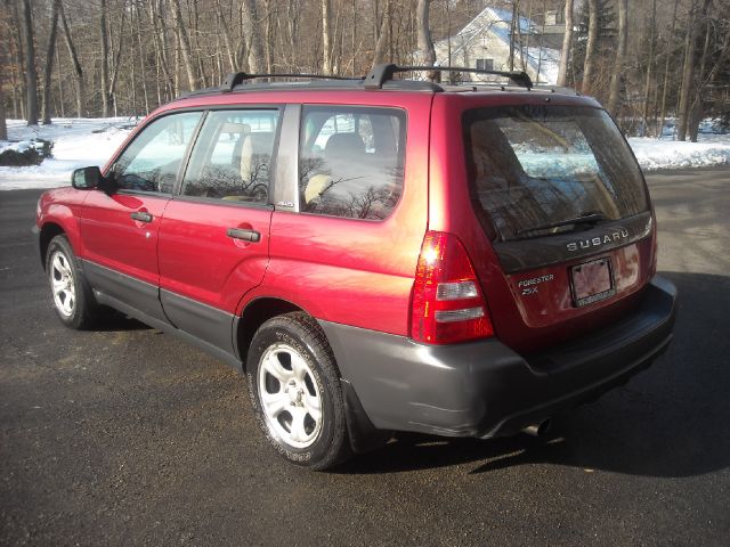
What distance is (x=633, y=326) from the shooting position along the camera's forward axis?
3.07 m

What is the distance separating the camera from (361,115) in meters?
2.89

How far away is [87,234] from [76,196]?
35 centimetres

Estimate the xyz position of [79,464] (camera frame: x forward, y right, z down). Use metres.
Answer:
(3.07, -1.37, 0.91)

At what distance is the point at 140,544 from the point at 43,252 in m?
3.51

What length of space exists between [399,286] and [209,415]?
5.45 feet

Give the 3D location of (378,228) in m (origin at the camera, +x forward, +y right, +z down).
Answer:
(2.60, 0.05, -0.18)

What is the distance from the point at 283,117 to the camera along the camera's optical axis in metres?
3.16

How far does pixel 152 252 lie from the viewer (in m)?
3.84

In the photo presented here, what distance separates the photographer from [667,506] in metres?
2.74

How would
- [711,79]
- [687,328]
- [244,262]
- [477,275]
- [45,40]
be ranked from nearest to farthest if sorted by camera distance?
[477,275] < [244,262] < [687,328] < [711,79] < [45,40]

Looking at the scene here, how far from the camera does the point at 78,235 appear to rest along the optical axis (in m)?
4.64

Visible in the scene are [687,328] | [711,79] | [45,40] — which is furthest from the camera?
[45,40]

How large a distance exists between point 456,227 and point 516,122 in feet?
2.18

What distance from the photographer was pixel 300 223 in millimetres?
2902

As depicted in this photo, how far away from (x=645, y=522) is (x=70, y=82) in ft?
215

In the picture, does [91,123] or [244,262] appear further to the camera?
[91,123]

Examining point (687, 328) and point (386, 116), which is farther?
point (687, 328)

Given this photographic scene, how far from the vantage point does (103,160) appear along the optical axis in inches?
784

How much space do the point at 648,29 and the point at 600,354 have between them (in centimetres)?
4127

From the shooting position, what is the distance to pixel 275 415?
3197 mm

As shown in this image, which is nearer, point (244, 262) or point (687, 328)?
point (244, 262)

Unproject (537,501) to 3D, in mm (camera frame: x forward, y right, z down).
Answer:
(2787, 750, 992)
